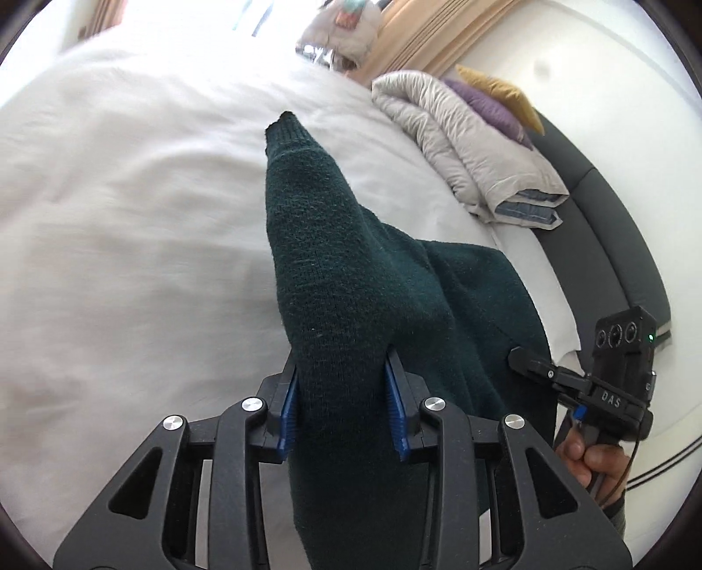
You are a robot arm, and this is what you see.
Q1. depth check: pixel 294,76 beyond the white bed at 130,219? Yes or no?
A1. Yes

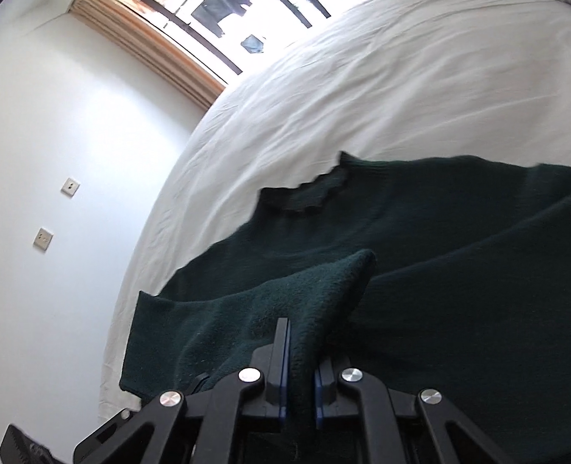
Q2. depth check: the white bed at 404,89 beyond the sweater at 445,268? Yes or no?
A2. Yes

